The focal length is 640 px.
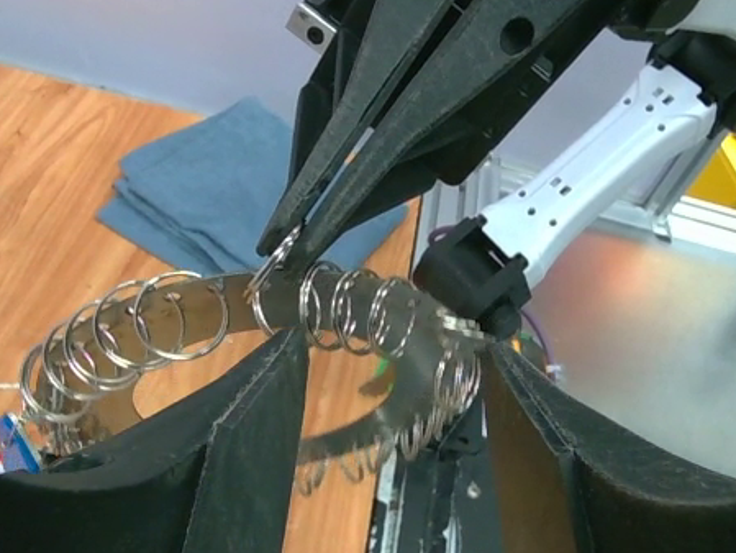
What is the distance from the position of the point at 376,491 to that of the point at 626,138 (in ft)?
1.10

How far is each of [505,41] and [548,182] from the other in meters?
0.35

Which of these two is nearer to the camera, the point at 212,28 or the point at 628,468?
the point at 628,468

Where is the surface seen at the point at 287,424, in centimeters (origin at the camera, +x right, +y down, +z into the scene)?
(-1.6, 2.9, 12.6)

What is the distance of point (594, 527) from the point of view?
0.206 feet

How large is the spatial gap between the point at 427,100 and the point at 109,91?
76.8cm

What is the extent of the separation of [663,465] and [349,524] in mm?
442

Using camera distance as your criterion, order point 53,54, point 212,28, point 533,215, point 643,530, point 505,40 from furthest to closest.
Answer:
point 53,54 → point 212,28 → point 533,215 → point 505,40 → point 643,530

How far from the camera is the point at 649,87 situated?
483mm

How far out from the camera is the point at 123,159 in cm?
65.0

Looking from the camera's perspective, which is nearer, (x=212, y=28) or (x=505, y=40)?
(x=505, y=40)

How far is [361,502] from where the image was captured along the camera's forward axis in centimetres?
49.5

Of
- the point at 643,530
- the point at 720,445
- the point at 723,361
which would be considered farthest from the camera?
the point at 723,361

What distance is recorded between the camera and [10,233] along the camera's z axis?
594 millimetres

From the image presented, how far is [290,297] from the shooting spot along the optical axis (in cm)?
16.3

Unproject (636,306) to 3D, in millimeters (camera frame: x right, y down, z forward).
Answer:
(295, 32, 689)

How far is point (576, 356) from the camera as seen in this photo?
0.63 metres

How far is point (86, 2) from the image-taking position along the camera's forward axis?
2.413 ft

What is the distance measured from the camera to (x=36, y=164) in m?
0.65

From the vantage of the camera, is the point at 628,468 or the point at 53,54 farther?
the point at 53,54

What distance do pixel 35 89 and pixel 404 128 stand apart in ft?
2.34

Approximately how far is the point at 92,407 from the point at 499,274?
1.134 ft

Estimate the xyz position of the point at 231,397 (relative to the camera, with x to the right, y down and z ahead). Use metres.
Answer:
(-0.021, 0.019, 0.101)
